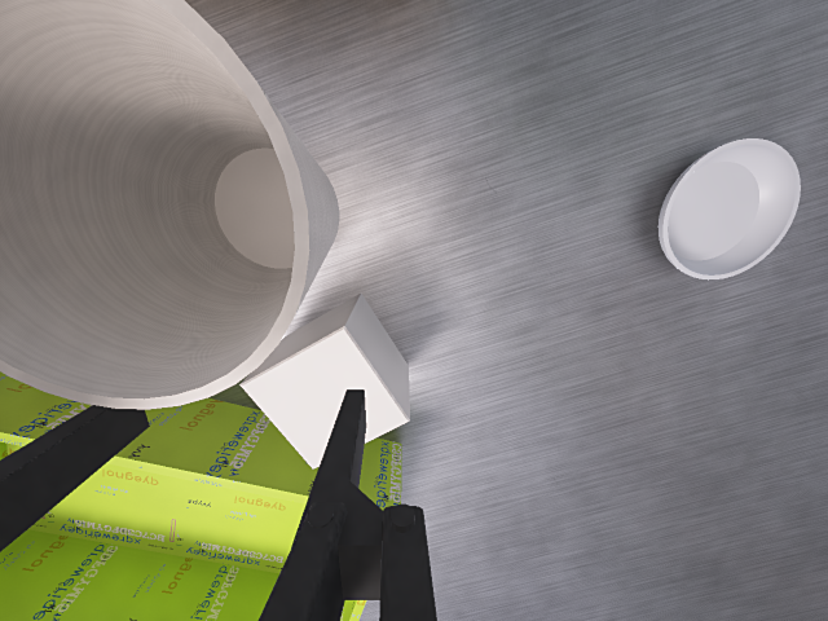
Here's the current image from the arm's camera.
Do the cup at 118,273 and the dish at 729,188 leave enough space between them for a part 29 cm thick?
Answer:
no
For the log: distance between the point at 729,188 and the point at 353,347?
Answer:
around 20 cm
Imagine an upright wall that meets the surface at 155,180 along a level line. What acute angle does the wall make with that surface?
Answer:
around 8 deg
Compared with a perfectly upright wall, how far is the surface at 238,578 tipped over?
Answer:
around 0 deg
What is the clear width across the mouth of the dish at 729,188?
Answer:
around 6 cm
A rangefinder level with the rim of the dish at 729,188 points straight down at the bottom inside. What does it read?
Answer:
around 1 cm
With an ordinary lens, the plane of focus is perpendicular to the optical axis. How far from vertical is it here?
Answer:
around 72 deg
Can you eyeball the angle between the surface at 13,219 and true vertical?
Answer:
around 8 deg
